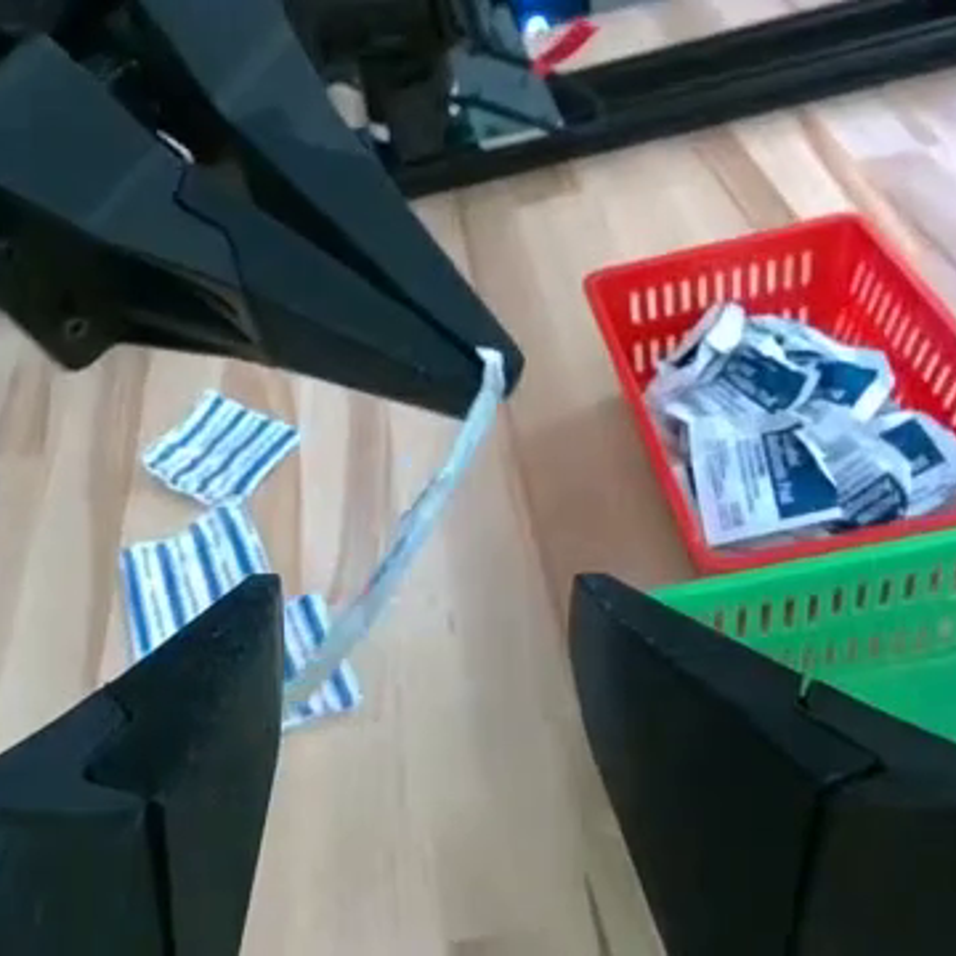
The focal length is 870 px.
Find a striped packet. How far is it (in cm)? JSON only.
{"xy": [213, 460], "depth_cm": 42.0}
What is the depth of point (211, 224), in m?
0.117
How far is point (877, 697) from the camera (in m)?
0.272
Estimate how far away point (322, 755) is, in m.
0.308
